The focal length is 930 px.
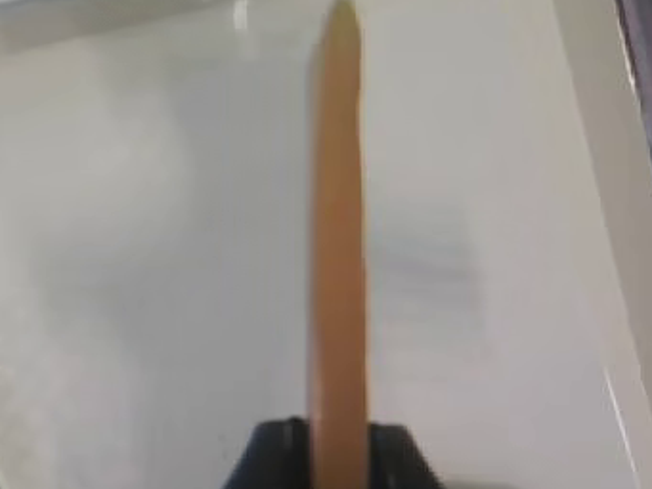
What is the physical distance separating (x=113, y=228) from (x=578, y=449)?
7.56 inches

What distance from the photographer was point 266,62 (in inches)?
12.56

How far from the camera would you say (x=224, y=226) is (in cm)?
31.9

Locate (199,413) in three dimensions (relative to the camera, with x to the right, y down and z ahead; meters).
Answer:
(-0.043, 0.058, 0.320)

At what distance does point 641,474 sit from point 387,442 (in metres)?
0.288

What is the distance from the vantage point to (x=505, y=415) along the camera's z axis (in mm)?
348

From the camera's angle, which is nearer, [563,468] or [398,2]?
[398,2]

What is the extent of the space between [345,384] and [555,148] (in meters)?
0.264

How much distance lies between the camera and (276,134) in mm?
321

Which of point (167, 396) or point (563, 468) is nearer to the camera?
point (167, 396)

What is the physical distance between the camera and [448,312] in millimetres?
340

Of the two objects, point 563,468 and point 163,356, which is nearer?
point 163,356

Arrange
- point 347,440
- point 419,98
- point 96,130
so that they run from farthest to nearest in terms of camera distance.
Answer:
1. point 419,98
2. point 96,130
3. point 347,440

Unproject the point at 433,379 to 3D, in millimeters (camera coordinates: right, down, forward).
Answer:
(39, 49, 340)

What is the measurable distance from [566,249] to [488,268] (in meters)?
0.032

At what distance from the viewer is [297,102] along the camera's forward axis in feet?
1.058

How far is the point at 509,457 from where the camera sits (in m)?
0.350

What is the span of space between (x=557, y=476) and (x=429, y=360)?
70 mm

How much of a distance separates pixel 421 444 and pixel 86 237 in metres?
0.140

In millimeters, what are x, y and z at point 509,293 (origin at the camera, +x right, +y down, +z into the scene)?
(68, 18, 345)

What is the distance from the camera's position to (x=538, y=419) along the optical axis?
0.352 meters

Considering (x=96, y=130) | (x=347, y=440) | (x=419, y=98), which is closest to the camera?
(x=347, y=440)

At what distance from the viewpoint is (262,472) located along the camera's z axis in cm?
10.1
